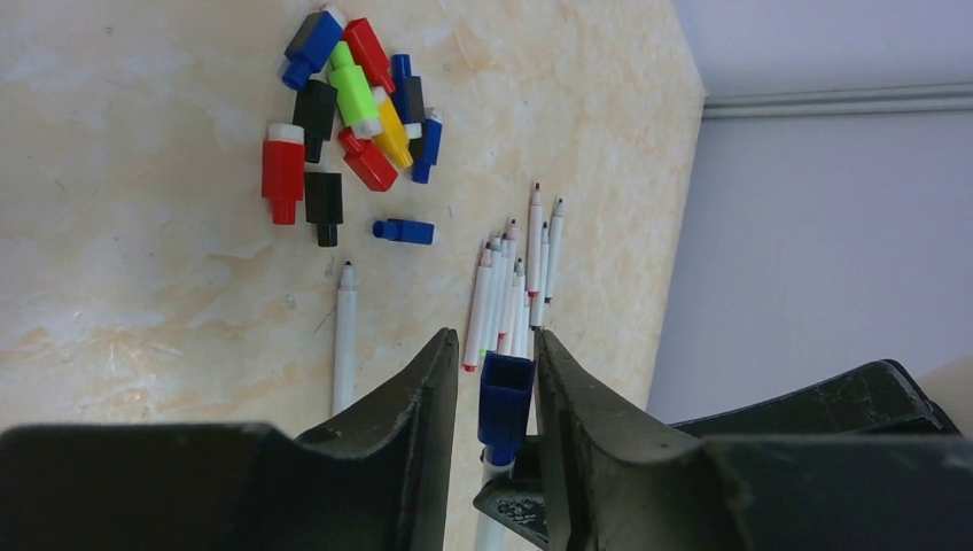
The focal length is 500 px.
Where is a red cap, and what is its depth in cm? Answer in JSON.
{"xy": [366, 160], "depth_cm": 23.2}
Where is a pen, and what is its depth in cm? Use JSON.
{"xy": [481, 289], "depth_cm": 33.5}
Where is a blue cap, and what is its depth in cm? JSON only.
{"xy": [505, 378], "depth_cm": 13.0}
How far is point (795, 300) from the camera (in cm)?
70.0
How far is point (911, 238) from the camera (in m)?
0.643
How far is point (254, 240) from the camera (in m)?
0.205
